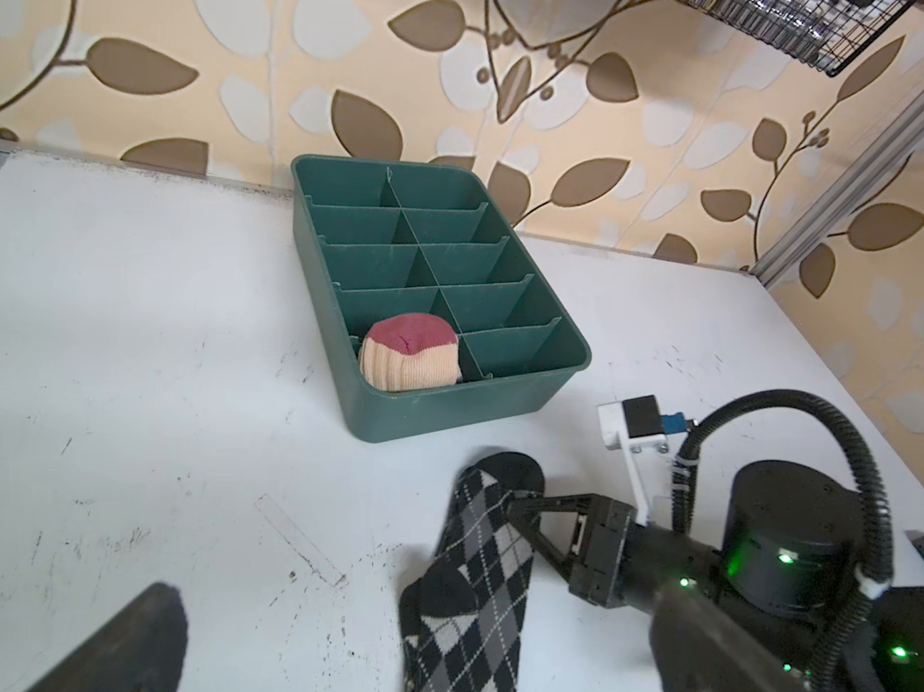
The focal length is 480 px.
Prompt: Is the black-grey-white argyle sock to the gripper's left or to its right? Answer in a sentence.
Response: Measured against the claw, the black-grey-white argyle sock lies right.

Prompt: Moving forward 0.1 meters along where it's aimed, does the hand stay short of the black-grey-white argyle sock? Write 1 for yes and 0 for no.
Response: 1

